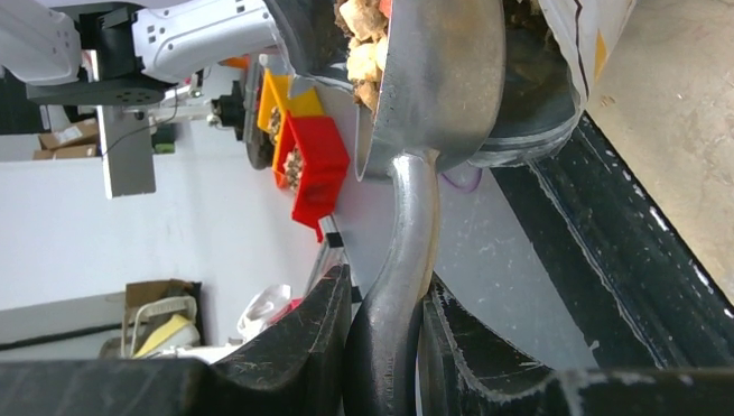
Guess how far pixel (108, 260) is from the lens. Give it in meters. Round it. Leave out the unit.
2.50
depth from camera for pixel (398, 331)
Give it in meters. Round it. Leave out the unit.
0.11
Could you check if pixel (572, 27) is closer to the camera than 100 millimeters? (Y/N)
N
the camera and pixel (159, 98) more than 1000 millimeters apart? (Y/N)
N
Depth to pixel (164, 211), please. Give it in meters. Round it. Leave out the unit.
2.72
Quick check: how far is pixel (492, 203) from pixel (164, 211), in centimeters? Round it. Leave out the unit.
257
